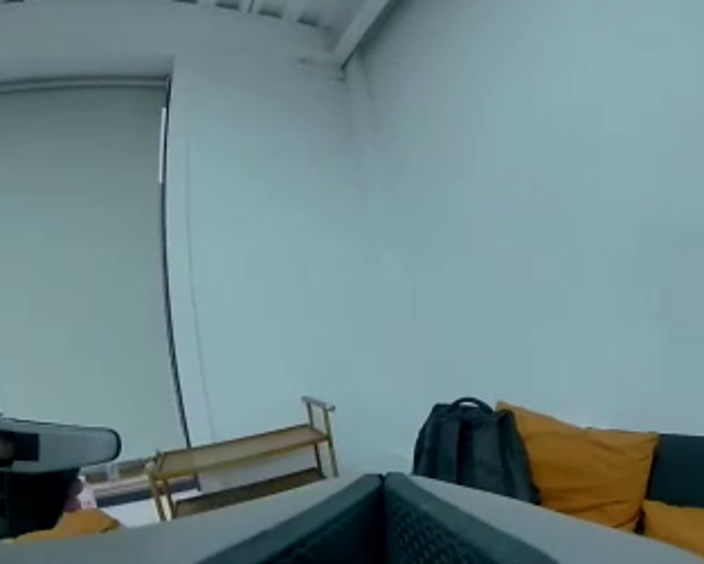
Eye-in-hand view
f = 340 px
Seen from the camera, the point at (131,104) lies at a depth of 140 centimetres.
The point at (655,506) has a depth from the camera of 46 centimetres.
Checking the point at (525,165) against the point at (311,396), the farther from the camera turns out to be the point at (311,396).
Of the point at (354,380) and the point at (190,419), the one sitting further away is the point at (354,380).
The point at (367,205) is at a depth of 173 centimetres.
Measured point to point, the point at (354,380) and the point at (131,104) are 168 centimetres apart.
